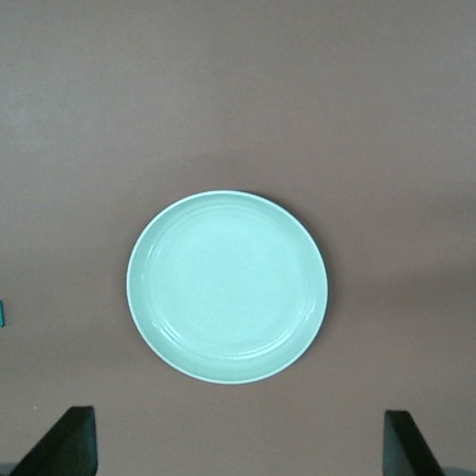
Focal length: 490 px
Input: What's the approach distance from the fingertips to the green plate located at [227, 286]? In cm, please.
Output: 33.9 cm
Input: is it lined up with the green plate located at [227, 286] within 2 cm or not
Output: no
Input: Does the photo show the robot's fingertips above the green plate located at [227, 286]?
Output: no
